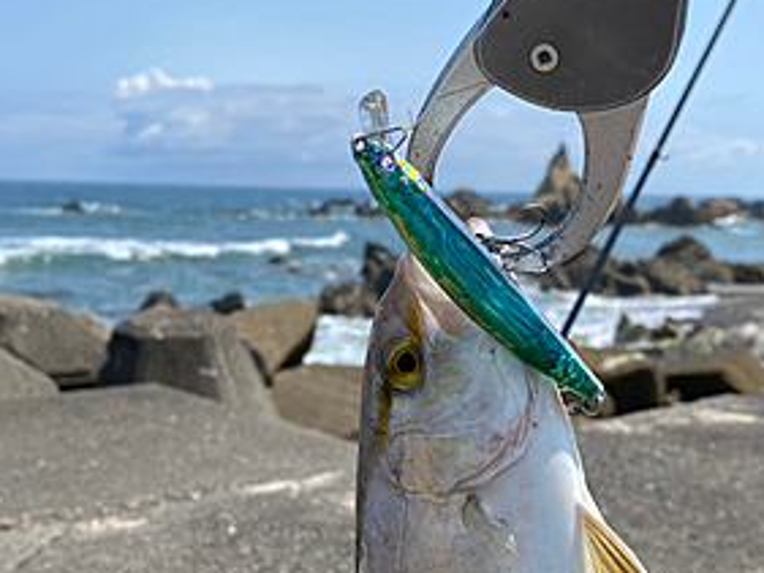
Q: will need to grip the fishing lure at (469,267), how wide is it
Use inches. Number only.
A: 0.7
